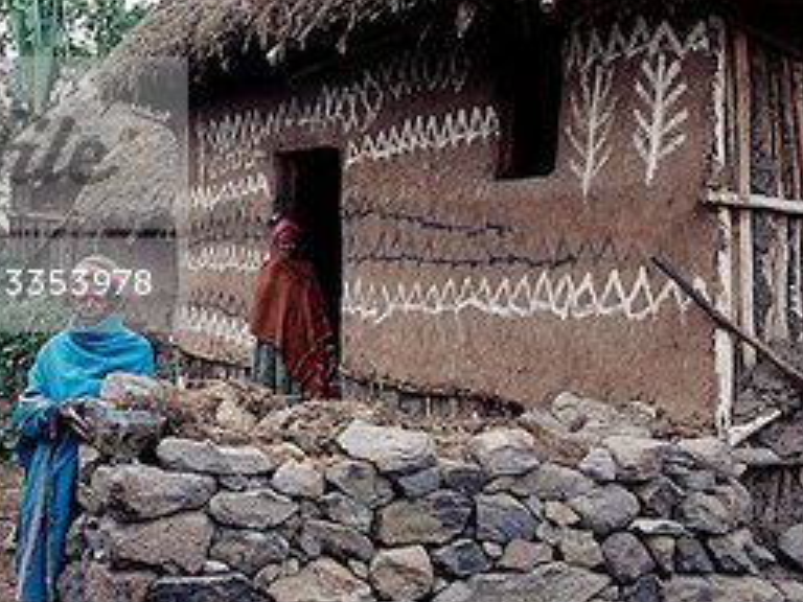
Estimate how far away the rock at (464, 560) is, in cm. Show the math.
Edge pixels: (433, 559), (489, 559)
Actual size ≈ 19.4 cm
Size in pixels = 489 − 433 = 56 px
Focal length ≈ 1550 px
Depth = focal length × actual size / size in pixels = 1550 × 19.4 / 56 = 537.0 cm
